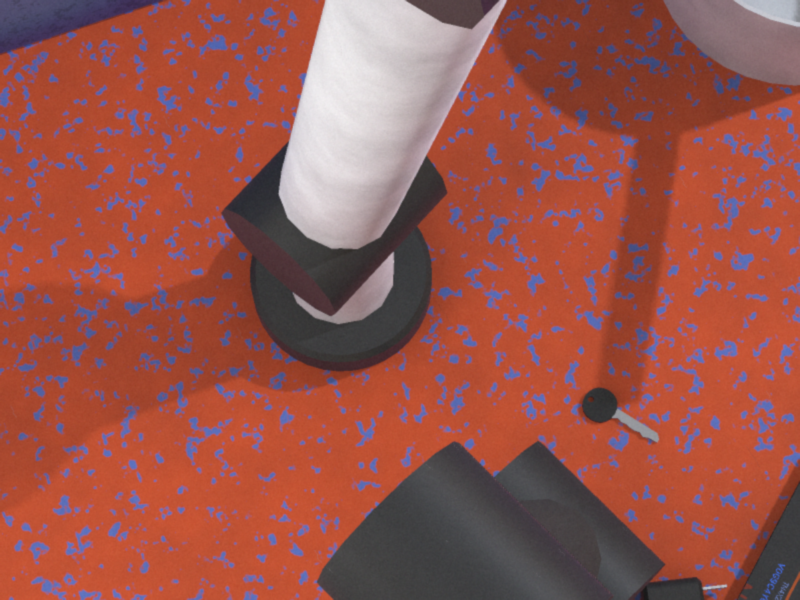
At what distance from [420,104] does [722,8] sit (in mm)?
565

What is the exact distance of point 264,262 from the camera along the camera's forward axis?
1441 millimetres

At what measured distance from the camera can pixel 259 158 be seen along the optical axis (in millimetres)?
1626

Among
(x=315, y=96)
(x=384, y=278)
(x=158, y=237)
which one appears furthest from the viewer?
(x=158, y=237)

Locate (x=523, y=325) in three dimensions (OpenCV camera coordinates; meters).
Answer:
(0.083, 0.017, 1.596)

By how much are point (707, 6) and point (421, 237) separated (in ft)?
0.802

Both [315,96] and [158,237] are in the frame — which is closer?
[315,96]

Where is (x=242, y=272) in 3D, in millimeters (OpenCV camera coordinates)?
(-107, -19, 1605)

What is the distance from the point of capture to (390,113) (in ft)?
3.446

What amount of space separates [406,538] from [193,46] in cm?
67.7

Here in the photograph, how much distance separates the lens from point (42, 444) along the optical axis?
5.167 feet

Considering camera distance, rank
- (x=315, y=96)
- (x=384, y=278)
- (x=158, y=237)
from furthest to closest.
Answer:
(x=158, y=237), (x=384, y=278), (x=315, y=96)

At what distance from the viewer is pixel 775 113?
163.4cm

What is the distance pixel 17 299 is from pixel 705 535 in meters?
0.487

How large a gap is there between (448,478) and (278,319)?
0.513m

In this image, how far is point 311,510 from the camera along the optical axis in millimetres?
1564

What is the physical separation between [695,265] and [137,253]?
0.379 meters

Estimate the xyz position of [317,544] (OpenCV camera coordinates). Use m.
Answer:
(-0.054, 0.161, 1.558)

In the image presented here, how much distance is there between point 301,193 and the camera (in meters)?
1.288

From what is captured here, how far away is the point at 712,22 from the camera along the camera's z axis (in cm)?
158.8

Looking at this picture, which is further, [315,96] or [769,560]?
[769,560]

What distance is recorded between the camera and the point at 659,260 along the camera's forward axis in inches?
63.28
